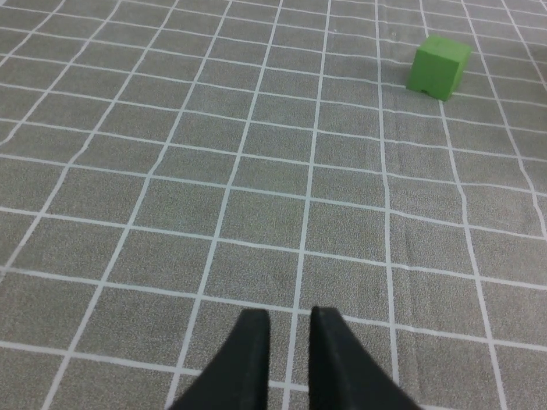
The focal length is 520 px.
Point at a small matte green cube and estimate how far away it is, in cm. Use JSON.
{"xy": [439, 67], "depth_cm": 40.9}
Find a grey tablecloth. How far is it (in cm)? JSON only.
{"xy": [222, 165], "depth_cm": 33.4}
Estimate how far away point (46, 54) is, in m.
0.413
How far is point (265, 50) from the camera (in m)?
0.455
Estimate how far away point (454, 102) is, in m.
0.420
